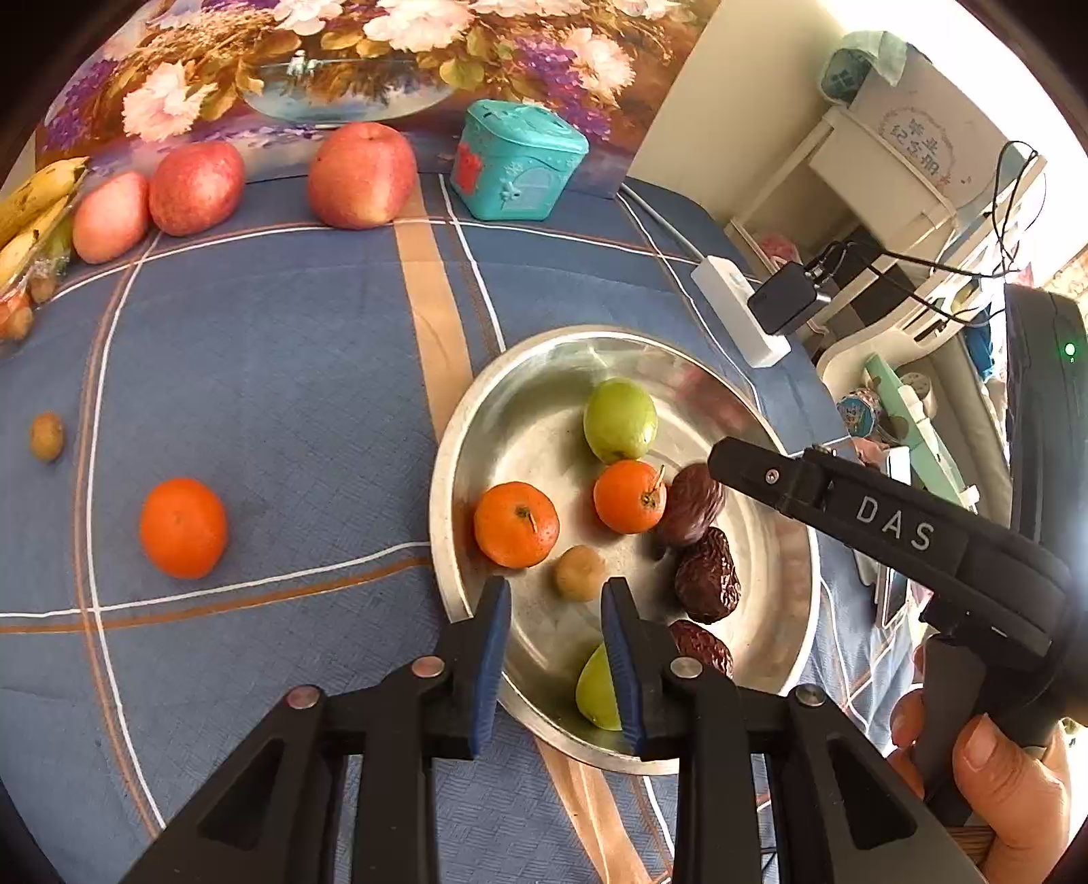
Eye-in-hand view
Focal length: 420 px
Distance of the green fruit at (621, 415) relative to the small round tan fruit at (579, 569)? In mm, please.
approx. 78mm
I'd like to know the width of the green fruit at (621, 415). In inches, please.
approx. 1.5in
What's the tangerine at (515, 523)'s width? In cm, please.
approx. 3.5cm
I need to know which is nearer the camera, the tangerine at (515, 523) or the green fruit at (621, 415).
the tangerine
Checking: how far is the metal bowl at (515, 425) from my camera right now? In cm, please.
approx. 20.3cm
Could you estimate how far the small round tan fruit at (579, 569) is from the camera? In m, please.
approx. 0.176m
